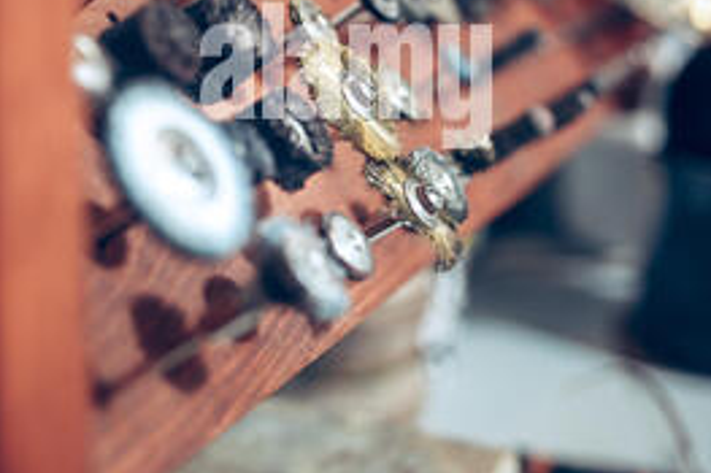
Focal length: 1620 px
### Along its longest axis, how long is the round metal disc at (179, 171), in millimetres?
~21 millimetres

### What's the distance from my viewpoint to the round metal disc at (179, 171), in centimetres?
~17.6 centimetres

